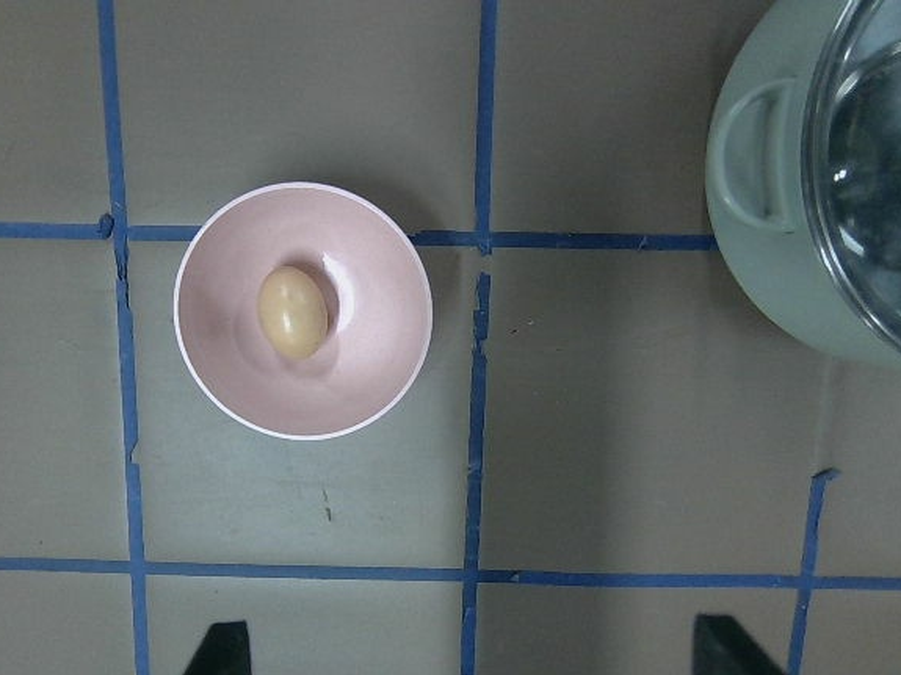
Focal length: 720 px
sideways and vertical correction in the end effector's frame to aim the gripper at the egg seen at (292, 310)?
In the tool frame, pointing the fingers straight at the egg seen at (292, 310) calls for a shift of 8.5 cm to the left and 6.8 cm up.
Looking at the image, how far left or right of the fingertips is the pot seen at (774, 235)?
The off-center distance of the pot seen at (774, 235) from the gripper centerline is 17.3 cm to the right.
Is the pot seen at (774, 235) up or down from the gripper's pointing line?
To aim directly at the pot seen at (774, 235), the end effector must shift, in its own frame, up.
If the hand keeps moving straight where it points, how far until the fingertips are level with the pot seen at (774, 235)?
The remaining forward travel before the fingers are even with the pot seen at (774, 235) is 22.0 cm.
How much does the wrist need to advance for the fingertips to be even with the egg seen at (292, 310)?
The along-axis distance from the fingertips to the egg seen at (292, 310) works out to 29.0 cm.
